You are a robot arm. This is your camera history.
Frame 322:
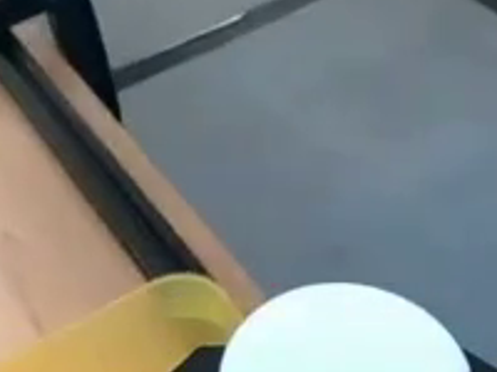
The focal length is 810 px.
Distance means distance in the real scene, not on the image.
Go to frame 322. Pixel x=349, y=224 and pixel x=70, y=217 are 1.118 m apart.
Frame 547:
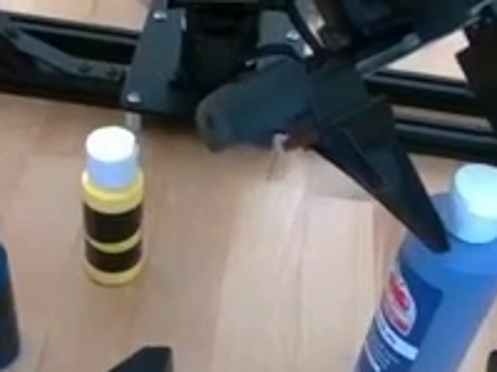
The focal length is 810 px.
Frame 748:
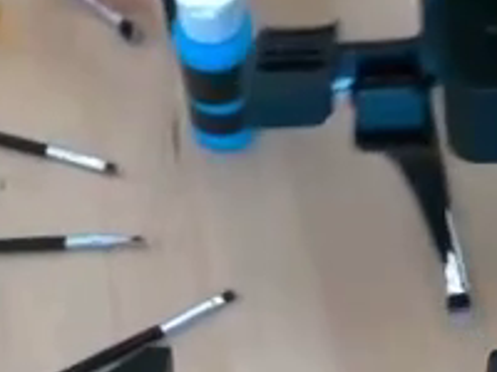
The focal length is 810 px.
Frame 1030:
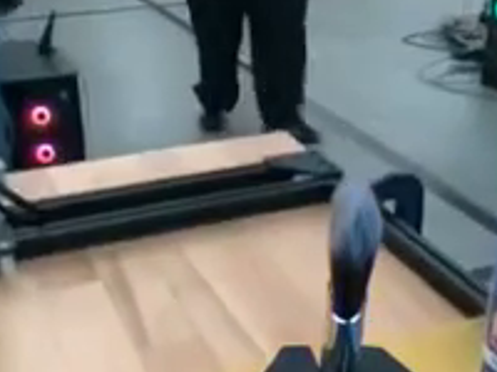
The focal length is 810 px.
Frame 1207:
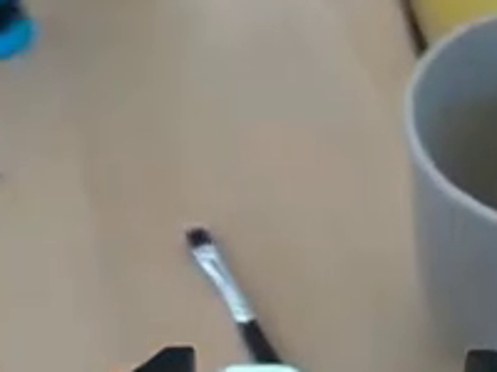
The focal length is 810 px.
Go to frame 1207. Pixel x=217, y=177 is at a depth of 0.356 m.
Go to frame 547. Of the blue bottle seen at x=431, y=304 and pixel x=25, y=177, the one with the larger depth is pixel x=25, y=177.
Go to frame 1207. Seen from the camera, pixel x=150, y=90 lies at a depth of 0.393 m.
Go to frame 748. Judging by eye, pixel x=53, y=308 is 0.367 m from the camera.
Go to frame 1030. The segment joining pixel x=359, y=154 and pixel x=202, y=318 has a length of 2.525 m.
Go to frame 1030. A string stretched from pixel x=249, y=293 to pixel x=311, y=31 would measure 4.296 m.
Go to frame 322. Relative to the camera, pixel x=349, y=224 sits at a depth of 1.474 m.
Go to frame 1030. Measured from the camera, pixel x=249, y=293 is 0.634 m away.
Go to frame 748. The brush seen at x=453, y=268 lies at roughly 0.349 m from the camera.
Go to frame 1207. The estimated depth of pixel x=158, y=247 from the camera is 0.335 m.
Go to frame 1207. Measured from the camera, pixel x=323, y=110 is 0.373 m away.
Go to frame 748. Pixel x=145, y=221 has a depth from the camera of 0.387 m.
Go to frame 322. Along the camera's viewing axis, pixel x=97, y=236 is 0.380 m out.
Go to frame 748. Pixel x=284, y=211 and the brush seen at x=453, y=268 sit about 0.085 m from each other.
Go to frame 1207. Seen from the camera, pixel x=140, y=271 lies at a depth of 0.329 m.
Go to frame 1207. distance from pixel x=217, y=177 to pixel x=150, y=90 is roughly 0.065 m
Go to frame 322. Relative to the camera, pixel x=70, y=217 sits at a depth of 0.390 m.
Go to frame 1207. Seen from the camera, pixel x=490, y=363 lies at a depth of 0.098 m.
